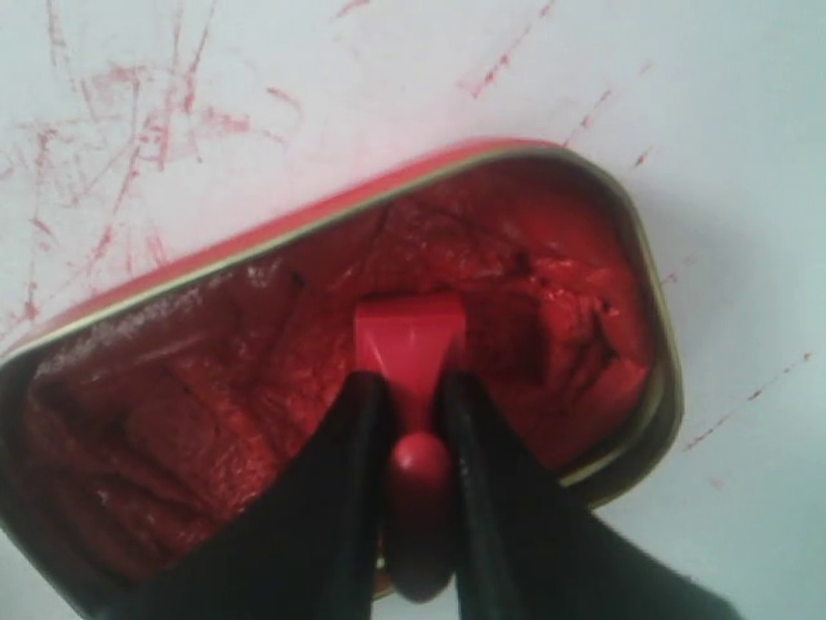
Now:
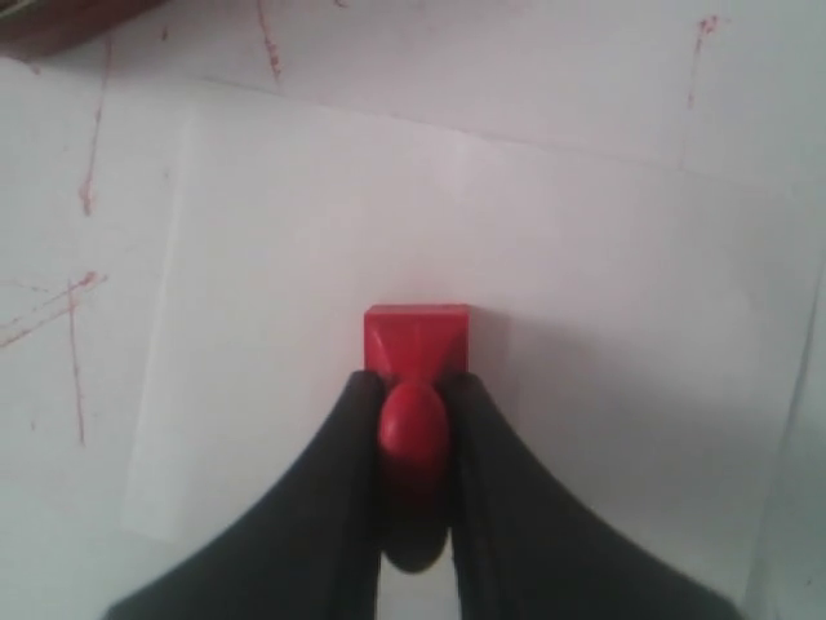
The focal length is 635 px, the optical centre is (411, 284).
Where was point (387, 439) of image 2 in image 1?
moved
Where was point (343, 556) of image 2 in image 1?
on the gripper
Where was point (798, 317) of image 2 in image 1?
out of view
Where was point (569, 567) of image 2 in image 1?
on the gripper
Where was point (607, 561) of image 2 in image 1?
on the gripper
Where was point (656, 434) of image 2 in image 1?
out of view
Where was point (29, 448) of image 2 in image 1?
out of view
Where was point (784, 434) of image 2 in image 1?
out of view
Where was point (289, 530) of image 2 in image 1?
on the gripper
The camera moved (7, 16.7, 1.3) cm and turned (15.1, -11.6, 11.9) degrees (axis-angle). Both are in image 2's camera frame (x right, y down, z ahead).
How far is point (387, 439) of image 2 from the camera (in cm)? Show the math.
Same point in image 1: it moved, so can't triangulate
Depth ~ 9.8 cm
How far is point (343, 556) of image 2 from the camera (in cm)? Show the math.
Same point in image 1: it moves with the camera, so can't triangulate
Depth ~ 6.8 cm
